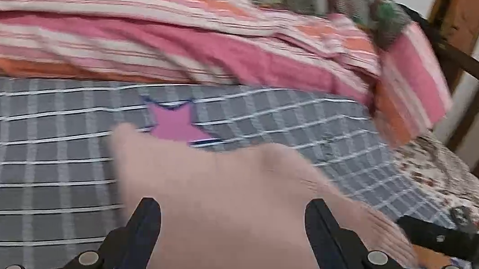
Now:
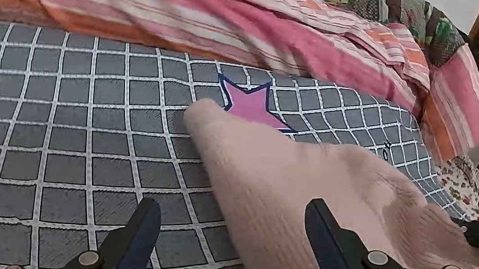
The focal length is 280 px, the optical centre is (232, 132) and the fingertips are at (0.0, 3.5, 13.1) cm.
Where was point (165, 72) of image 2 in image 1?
[94, 102]
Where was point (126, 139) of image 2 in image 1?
[59, 168]
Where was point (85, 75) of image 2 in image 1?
[25, 115]
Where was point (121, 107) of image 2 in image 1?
[54, 140]
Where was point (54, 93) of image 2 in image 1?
[0, 135]
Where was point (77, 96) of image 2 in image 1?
[19, 135]
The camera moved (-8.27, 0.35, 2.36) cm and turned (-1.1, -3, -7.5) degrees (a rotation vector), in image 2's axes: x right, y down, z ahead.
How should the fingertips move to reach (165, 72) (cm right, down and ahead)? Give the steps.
Same point in image 1: (94, 102)
Lens distortion: too large to triangulate
Estimated depth ≈ 34.0 cm
Right of the camera ≈ -8.4 cm
Down from the camera ≈ -7.6 cm
Offset = (right, down, depth) − fingertips = (-8.4, -7.6, 34.0) − (0.0, 3.5, 13.1) = (-8.4, -11.1, 20.9) cm
If I closed now, would that point be between the fingertips? no
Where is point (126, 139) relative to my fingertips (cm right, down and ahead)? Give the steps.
Same point in image 1: (59, 168)
Lens distortion: too large to triangulate
Estimated depth ≈ 26.6 cm
Right of the camera ≈ -10.7 cm
Down from the camera ≈ 0.7 cm
Offset = (right, down, depth) − fingertips = (-10.7, 0.7, 26.6) − (0.0, 3.5, 13.1) = (-10.7, -2.8, 13.5) cm
If I closed now, would that point be between the fingertips? no
